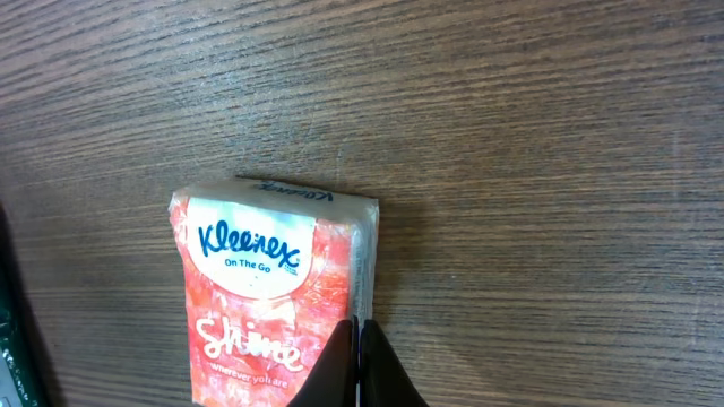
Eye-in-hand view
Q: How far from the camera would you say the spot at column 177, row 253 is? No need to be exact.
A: 5 inches.
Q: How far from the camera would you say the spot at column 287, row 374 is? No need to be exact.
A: 4 inches.
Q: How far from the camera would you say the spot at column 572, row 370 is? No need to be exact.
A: 4 inches.
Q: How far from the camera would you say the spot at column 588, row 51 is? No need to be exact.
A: 3 inches.
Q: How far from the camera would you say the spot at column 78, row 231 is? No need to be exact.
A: 6 inches.
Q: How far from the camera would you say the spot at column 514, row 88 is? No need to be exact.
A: 4 inches.
